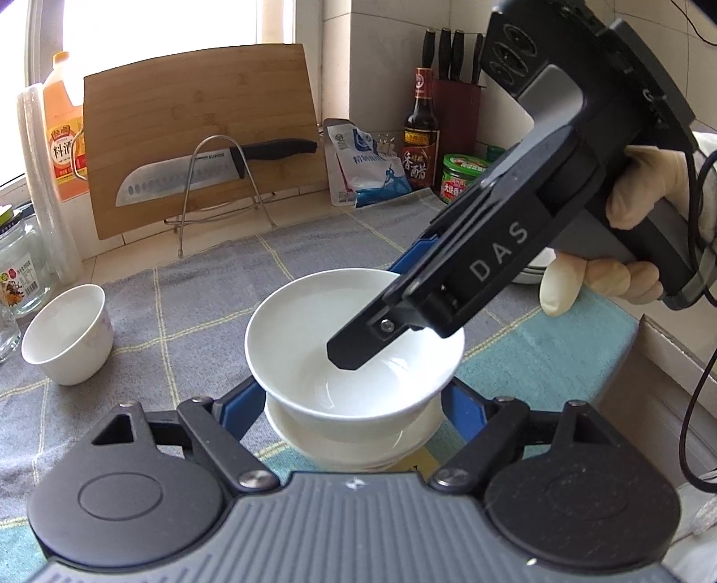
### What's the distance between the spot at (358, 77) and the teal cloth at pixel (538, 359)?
About 55.0 cm, straight-line.

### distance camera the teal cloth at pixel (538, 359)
It's 27.3 cm away.

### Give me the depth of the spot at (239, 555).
That's 3.6 cm.

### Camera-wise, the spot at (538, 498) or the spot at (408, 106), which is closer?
Should be the spot at (538, 498).

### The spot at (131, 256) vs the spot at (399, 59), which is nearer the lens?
The closer one is the spot at (131, 256).

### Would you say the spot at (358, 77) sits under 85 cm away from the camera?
yes

